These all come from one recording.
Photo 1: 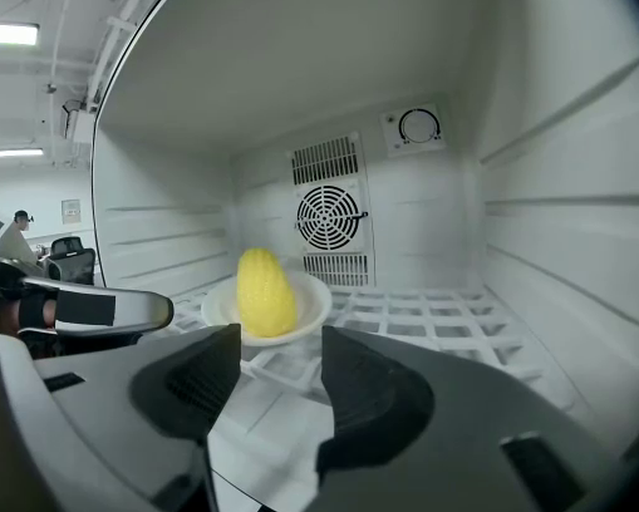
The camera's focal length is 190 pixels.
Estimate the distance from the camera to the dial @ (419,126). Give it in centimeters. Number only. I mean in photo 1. 17.7
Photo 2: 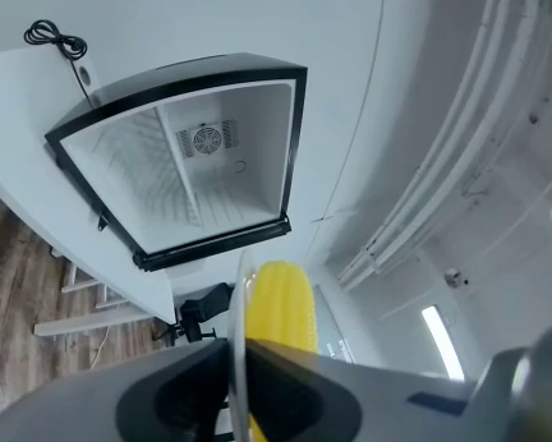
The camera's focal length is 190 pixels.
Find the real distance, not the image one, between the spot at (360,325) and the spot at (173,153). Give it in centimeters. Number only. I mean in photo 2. 311.1
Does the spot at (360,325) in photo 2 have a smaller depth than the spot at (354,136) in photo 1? no
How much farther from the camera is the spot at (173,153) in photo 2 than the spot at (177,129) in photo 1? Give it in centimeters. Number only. 18.8
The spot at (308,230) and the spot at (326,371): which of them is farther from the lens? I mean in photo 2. spot at (308,230)
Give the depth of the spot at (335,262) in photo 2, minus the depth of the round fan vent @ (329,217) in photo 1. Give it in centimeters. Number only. 299.5
